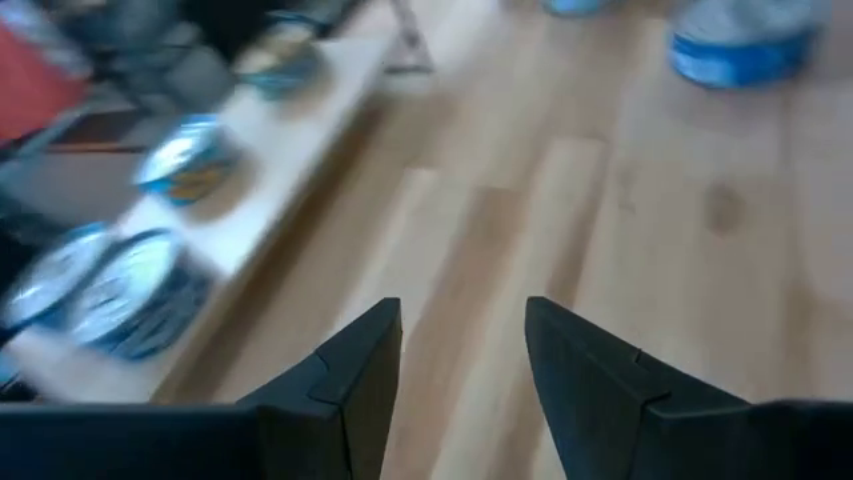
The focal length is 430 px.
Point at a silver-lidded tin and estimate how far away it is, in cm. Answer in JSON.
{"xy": [43, 291], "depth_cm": 30.8}
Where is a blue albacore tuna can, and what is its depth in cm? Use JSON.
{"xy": [741, 39], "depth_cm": 26.1}
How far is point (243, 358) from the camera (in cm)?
29.9
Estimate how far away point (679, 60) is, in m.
0.296
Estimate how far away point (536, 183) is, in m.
0.295
